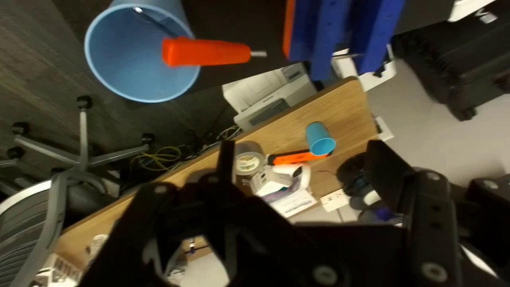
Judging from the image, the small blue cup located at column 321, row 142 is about 10.0 centimetres long.
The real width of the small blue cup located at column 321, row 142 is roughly 6.9 centimetres.
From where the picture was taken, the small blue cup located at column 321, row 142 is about 84.8 centimetres away.
